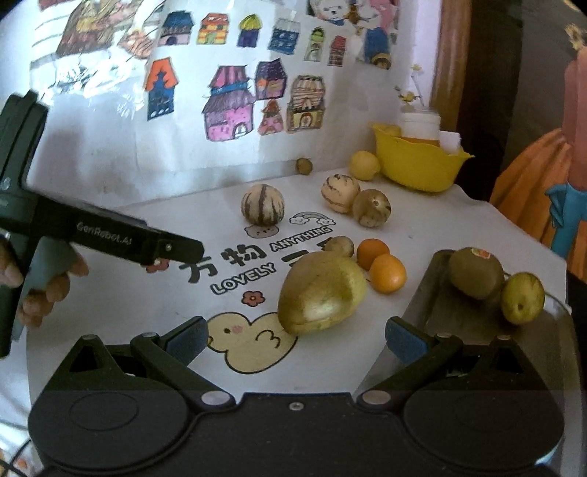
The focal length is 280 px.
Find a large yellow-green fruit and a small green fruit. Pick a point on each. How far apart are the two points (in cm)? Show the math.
Large yellow-green fruit: pixel (322, 292), depth ~ 17.4 cm
Small green fruit: pixel (523, 298), depth ~ 18.6 cm
Offset across the image ~ 19.3 cm
Depth offset = 18.6 - 17.4 = 1.2 cm
Straight-line distance = sqrt(offset across the image**2 + depth offset**2) = sqrt(19.3**2 + 1.2**2) = 19.3 cm
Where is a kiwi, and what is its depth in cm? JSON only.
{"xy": [476, 272], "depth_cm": 22.0}
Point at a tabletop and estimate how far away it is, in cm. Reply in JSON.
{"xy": [110, 312], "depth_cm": 18.5}
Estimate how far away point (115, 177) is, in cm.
29.0
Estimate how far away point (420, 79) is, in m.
0.501
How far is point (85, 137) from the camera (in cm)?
23.8
